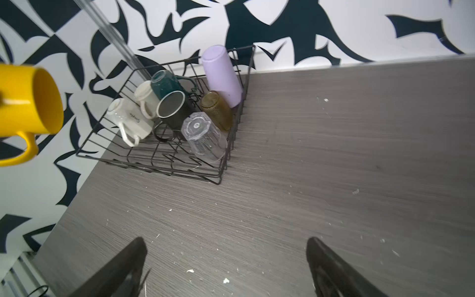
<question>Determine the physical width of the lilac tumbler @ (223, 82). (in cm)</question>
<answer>6.8 cm.</answer>
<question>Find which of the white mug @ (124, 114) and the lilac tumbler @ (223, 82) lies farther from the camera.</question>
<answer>The white mug.</answer>
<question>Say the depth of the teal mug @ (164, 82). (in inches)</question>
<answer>17.3 in.</answer>
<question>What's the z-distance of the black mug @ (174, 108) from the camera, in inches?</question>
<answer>15.0 in.</answer>
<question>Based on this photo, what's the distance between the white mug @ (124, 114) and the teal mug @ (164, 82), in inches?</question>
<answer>5.7 in.</answer>
